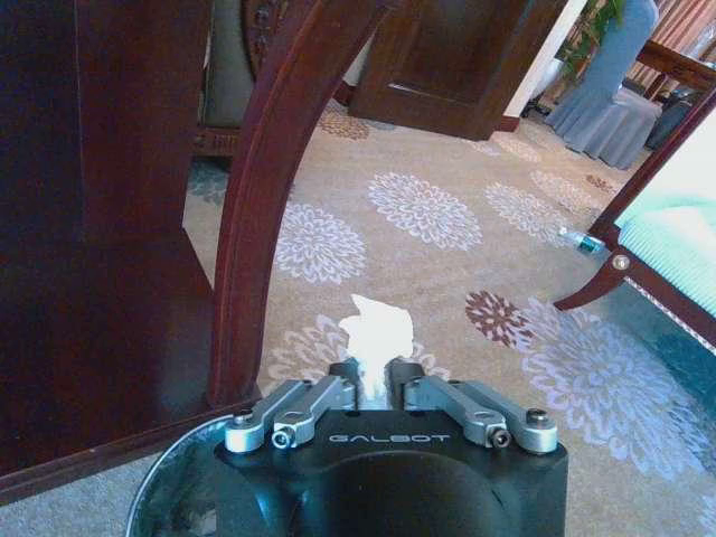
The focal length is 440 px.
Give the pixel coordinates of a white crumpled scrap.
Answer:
(379, 329)

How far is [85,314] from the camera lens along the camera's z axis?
0.70 meters

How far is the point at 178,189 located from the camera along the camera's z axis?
2.764 feet

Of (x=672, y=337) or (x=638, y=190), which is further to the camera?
(x=638, y=190)

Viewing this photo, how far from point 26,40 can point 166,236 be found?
1.287 ft

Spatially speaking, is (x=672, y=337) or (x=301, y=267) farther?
(x=672, y=337)

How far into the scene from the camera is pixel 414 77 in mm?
1958

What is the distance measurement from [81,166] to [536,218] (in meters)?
1.67

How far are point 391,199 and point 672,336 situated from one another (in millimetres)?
1098

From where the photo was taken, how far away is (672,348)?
146.0 cm

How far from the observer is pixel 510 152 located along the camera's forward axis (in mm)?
2391

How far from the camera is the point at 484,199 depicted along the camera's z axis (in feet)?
5.93

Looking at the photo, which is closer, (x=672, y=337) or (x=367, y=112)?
(x=672, y=337)

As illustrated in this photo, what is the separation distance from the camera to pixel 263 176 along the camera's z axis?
0.48 metres

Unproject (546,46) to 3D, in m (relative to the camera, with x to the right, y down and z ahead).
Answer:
(1.054, -1.227, 2.367)

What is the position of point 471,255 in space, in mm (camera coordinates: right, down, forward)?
(389, -52, 1437)

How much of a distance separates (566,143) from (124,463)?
3.18m

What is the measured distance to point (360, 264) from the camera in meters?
1.20
